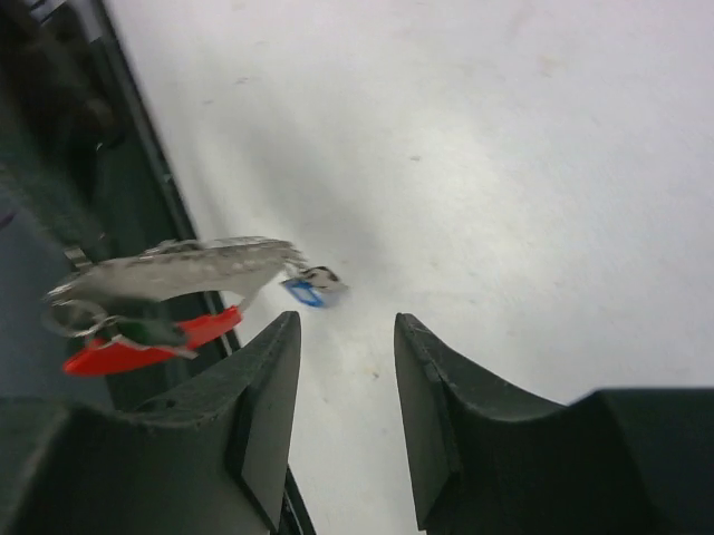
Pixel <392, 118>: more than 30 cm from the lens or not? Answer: Yes
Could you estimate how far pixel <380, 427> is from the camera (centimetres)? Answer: About 36.7 cm from the camera.
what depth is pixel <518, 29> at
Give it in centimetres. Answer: That's 36.9 cm.
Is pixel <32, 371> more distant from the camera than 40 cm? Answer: Yes
